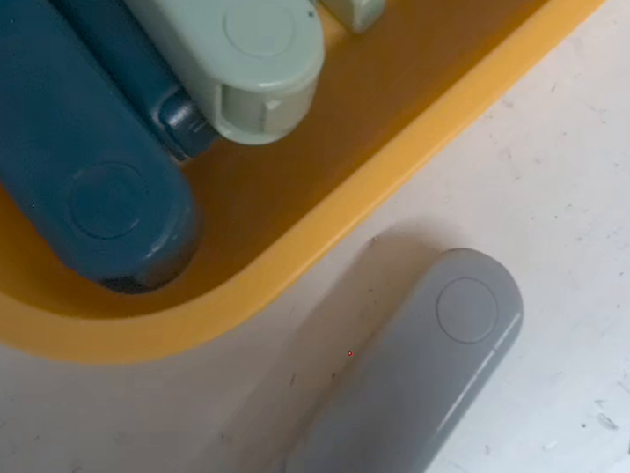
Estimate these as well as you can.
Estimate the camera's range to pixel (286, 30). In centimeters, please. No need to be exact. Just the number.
14

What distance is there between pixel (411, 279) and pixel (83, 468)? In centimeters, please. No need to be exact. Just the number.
11

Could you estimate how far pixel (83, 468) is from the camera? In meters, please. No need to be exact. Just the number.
0.18

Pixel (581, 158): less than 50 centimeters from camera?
yes

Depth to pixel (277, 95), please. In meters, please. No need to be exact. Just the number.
0.14

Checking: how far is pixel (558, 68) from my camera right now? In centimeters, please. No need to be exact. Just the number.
19

